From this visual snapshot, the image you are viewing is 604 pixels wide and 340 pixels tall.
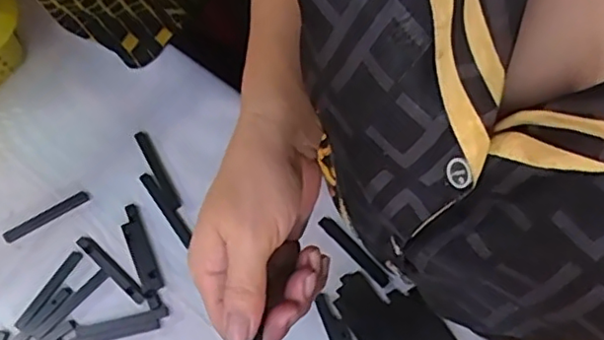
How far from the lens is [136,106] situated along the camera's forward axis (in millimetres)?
544

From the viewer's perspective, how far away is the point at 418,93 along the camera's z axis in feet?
0.828

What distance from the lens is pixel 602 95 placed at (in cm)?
20.9

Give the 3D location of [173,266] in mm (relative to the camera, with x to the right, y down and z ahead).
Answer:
(-108, 81, 508)

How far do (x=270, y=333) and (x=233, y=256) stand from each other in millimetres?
44

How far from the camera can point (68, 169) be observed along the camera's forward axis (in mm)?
529

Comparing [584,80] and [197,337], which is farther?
[197,337]

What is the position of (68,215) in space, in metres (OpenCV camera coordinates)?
(-0.201, 0.039, 0.522)

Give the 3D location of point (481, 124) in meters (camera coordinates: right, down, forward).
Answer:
(0.069, -0.017, 0.238)

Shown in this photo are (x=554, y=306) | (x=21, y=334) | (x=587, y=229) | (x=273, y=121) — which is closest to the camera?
(x=587, y=229)

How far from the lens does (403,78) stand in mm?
252

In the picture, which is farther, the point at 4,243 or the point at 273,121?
the point at 4,243

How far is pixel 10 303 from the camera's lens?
0.499 meters

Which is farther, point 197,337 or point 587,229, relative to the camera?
point 197,337

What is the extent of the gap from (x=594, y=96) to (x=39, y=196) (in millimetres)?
453

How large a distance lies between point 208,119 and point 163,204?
0.285ft

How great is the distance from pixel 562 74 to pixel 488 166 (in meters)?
0.045

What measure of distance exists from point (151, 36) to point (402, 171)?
1.133 ft

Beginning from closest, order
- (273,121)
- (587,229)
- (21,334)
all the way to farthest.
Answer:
(587,229), (273,121), (21,334)

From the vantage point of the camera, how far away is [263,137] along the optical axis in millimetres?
313

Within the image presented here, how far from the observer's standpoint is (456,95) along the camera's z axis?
0.235 meters

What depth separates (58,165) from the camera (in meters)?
0.529

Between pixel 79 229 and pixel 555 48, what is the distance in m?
0.412
